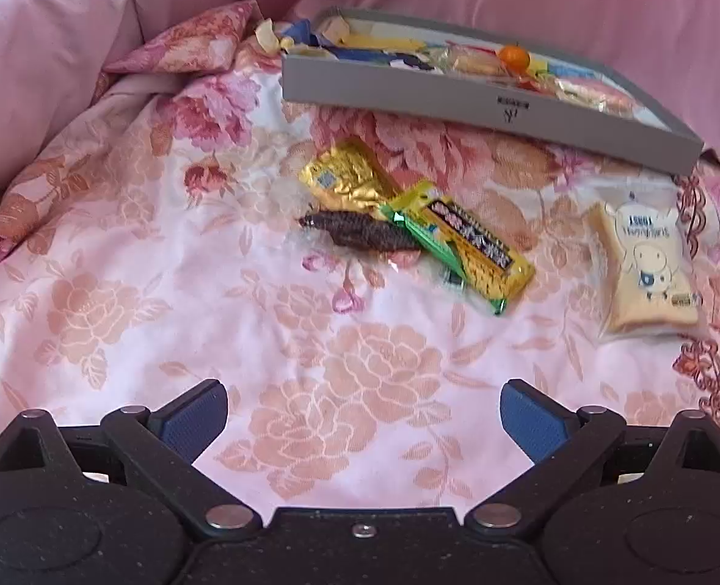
- How do pixel (676, 77) and pixel (358, 151) compare, which is closer to the camera?
- Pixel (358, 151).
- Pixel (318, 276) or pixel (160, 58), farther from camera?
- Pixel (160, 58).
- At what distance from the camera does pixel (265, 376) appear?
- ~0.241 meters.
- Compute the depth of pixel (568, 72) in camera coordinates.
- ~0.459 meters.
- Would you say pixel (170, 246) sits under 0.2 meters away from the camera?
- No.
- How far is it from pixel (358, 151) over to pixel (170, 246)?
- ~0.158 meters.
